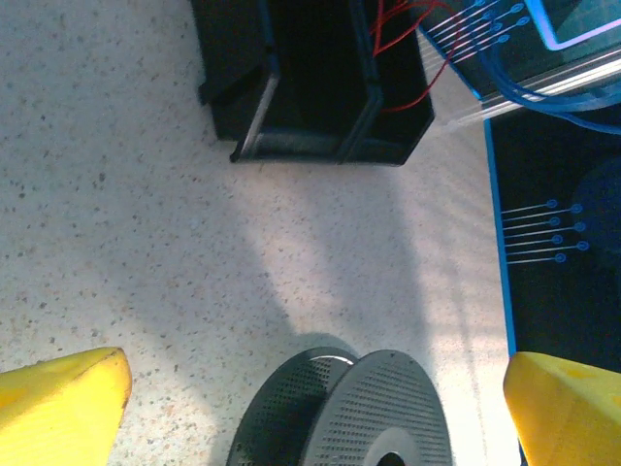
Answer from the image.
Which is the far one, the spot at pixel (494, 448) or the spot at pixel (365, 329)? The spot at pixel (494, 448).
Which is the far one, the spot at pixel (348, 97) or the spot at pixel (487, 240)? The spot at pixel (487, 240).
Which is the far one, the spot at pixel (22, 437) or the spot at pixel (358, 275)? The spot at pixel (358, 275).
Find the depth of the spot at pixel (234, 132). Report lengths in cm. 27.1 cm.
